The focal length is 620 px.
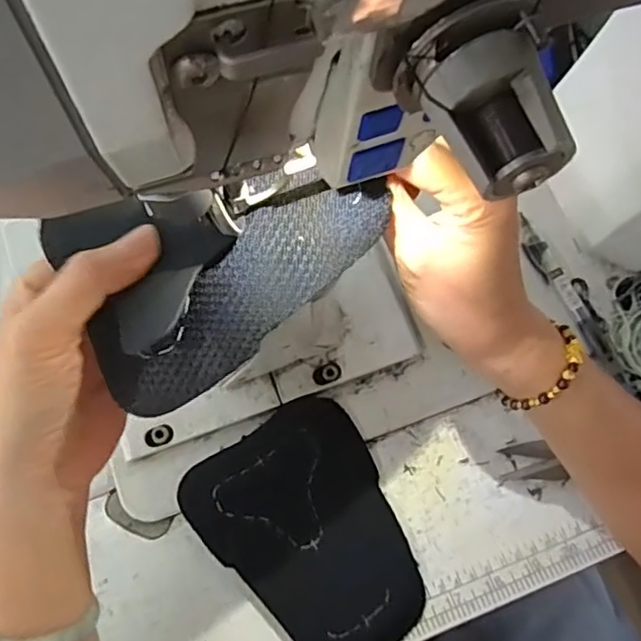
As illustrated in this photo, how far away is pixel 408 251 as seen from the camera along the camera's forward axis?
257mm

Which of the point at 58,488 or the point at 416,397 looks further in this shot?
the point at 416,397

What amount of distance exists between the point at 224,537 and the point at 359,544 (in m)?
0.080

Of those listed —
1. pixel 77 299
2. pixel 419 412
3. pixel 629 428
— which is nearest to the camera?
pixel 77 299

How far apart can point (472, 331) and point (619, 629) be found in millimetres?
450

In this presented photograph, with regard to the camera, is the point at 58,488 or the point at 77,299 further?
the point at 58,488

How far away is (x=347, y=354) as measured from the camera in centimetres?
40.7

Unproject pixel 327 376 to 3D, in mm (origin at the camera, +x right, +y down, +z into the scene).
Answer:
(4, 36, 399)

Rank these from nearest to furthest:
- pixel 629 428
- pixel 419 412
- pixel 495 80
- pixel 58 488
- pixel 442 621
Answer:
pixel 495 80 < pixel 58 488 < pixel 629 428 < pixel 442 621 < pixel 419 412

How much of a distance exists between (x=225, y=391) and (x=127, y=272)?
0.564 ft

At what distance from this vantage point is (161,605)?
362 mm

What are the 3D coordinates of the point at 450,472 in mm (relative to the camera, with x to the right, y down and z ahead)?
(82, 96, 395)

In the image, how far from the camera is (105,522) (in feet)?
1.238

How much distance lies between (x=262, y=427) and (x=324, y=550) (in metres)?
0.081

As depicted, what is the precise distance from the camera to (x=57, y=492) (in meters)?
0.253

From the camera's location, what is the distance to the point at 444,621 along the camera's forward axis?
1.184ft

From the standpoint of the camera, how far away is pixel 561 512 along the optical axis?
385 millimetres

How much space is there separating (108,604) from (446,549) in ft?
0.658

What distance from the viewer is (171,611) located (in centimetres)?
36.1

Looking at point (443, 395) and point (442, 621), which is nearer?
point (442, 621)

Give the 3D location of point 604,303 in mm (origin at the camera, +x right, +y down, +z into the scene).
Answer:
(197, -12, 432)

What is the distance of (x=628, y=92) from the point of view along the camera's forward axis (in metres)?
0.367

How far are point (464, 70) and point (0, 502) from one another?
0.743 feet
